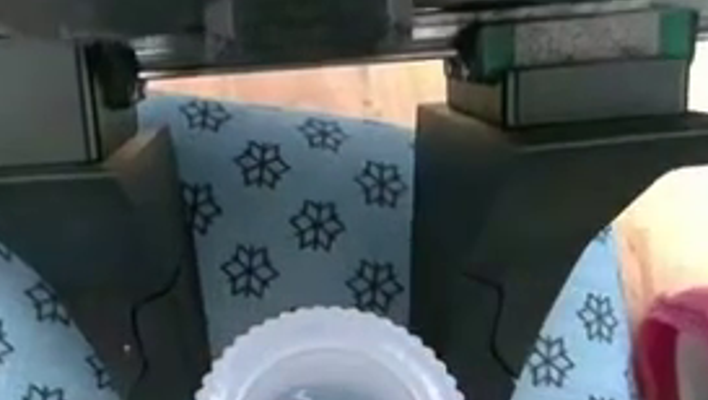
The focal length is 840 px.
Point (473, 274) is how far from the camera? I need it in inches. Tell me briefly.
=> It's roughly 4.9 in from the lens.
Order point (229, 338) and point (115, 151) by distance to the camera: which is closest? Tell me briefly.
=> point (115, 151)
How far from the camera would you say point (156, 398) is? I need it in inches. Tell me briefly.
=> I'd say 4.9 in.
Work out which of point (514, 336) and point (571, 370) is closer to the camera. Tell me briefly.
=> It looks like point (514, 336) is nearer.
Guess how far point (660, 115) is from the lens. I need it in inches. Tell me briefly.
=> It's roughly 4.8 in from the lens.
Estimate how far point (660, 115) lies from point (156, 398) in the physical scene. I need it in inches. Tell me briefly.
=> Roughly 3.3 in in a straight line.
